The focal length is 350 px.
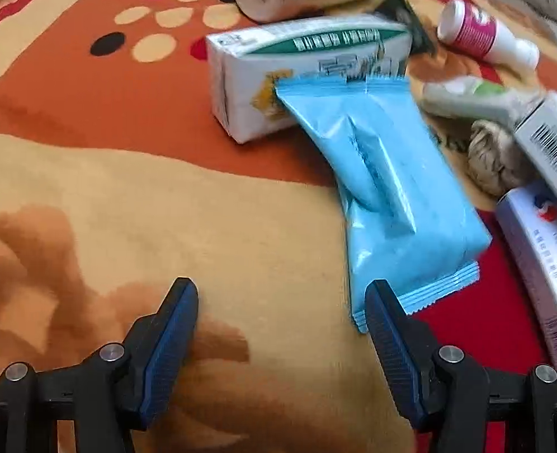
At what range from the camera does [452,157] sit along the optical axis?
0.636 ft

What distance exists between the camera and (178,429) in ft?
0.347

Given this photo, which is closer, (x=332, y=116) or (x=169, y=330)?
(x=169, y=330)

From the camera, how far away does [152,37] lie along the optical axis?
22.0 centimetres

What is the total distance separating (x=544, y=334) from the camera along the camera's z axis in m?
0.133

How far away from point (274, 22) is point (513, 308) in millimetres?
257

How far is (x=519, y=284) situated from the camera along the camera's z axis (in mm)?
153

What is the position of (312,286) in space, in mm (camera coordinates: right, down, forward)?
(14, 25, 142)

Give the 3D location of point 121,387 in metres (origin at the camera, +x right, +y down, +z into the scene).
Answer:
(-0.037, 0.039, 0.070)

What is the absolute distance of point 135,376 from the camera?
2.86 inches

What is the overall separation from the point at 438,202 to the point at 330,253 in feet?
0.180

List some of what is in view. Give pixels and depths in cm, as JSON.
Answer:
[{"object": "blanket", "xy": [72, 185], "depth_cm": 14.9}, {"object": "carton", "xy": [300, 68], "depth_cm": 14.8}]

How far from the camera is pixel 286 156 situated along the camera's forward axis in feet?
0.575

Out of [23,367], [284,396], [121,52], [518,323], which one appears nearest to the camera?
[23,367]

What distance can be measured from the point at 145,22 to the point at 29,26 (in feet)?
0.438

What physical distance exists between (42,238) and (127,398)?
0.105 m

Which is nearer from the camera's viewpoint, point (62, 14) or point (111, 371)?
point (111, 371)

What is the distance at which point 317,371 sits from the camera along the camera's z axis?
0.124 meters
